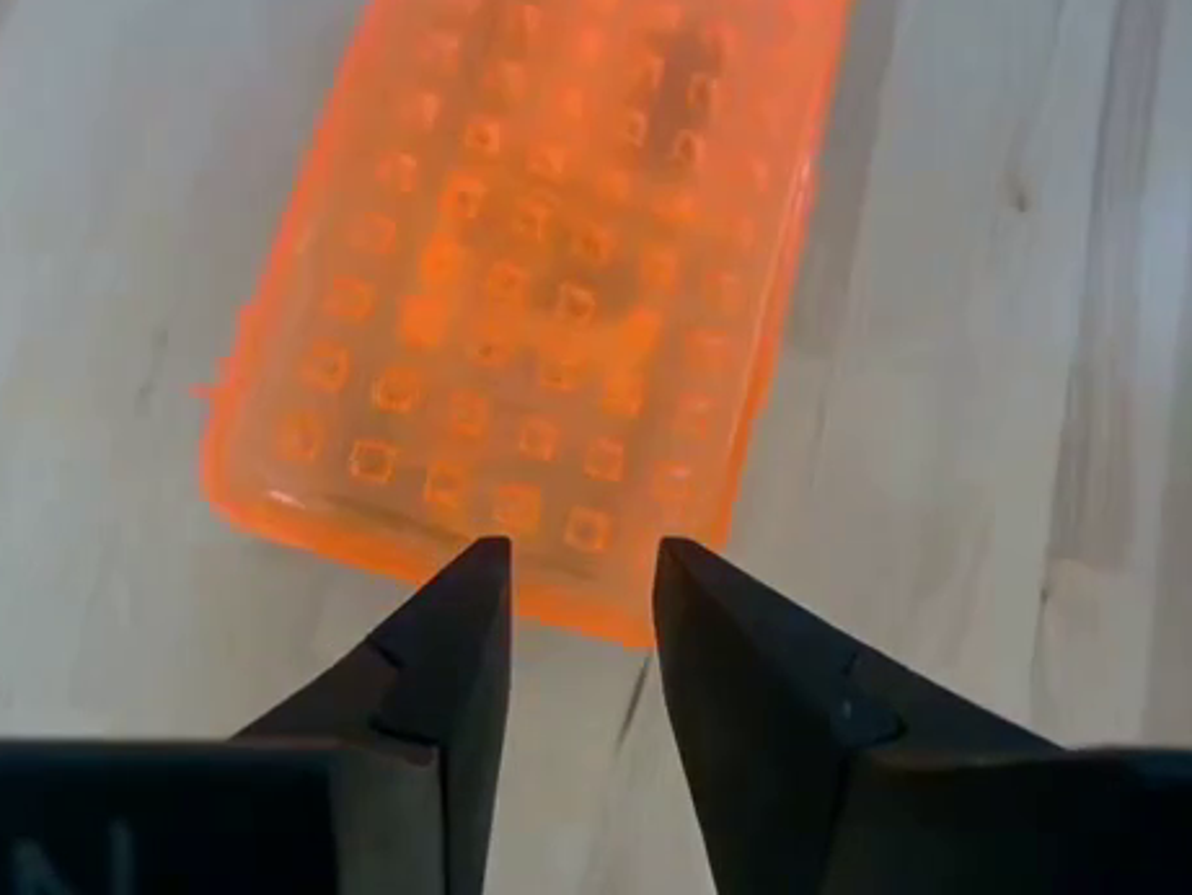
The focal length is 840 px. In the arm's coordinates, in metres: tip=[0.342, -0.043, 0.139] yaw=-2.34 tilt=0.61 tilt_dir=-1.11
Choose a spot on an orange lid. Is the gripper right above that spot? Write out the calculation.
Orange lid: pixel (495, 376)
Spot straight below the gripper: (433, 607)
Gap right in the image ~ 0.007 m
Gap up in the image ~ 0.055 m
Image right, in the arm's axes = (cos(yaw), sin(yaw)) = (cos(-2.34), sin(-2.34)) = (-0.696, -0.718)
Image up, in the arm's axes = (-sin(yaw), cos(yaw)) = (0.718, -0.696)
Move = gap right * image right + gap up * image up = 0.007 * (-0.696, -0.718) + 0.055 * (0.718, -0.696) = (0.035, -0.043) m
New position = tip + move = (0.342, -0.043) + (0.035, -0.043) = (0.377, -0.086) m
Distance to move = sqrt(0.035**2 + (-0.043)**2) = 0.055 m
Lined up (within 0.02 m)? 0.055 >= 0.02, so no
